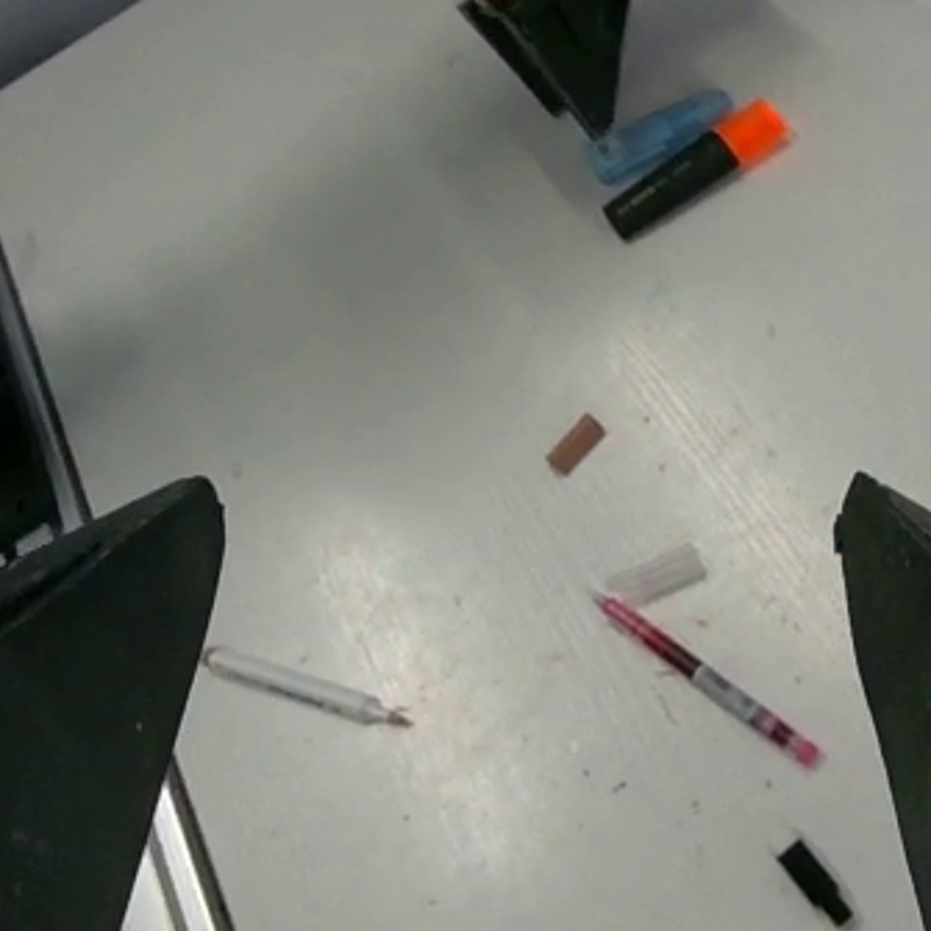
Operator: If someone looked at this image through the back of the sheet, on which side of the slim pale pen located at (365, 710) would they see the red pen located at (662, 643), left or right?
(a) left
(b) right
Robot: (a) left
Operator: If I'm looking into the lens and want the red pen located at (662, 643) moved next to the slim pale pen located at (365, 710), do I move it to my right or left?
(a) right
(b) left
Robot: (a) right
